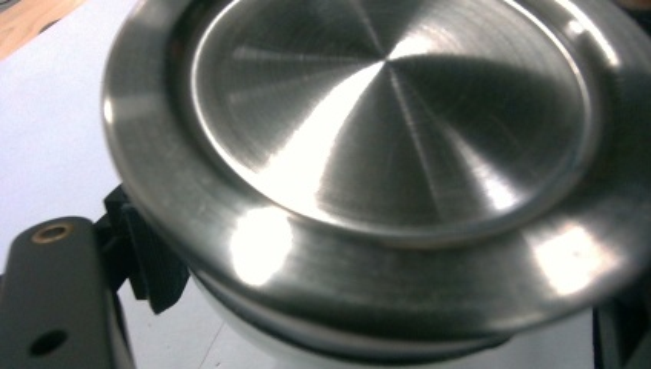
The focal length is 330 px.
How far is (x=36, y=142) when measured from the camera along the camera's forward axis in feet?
0.832

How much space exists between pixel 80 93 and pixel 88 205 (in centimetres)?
11.4

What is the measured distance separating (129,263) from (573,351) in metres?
0.230

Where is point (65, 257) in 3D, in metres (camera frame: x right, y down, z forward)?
(-0.053, 0.015, 0.067)

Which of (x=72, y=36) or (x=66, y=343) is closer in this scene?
(x=66, y=343)

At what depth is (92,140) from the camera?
0.839 feet

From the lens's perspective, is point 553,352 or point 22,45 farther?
point 22,45

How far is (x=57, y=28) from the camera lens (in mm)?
321

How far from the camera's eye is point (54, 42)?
0.310 meters

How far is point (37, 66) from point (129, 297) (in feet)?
0.787

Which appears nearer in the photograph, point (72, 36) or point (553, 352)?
point (553, 352)

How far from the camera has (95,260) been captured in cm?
6.7

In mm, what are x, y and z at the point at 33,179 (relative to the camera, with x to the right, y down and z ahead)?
(-210, -4, 237)

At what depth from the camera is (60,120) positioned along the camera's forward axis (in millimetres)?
265

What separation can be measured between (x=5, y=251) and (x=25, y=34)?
0.266m

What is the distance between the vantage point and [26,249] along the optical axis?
0.068 metres

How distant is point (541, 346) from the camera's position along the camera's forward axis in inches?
7.45

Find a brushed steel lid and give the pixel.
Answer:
(392, 116)
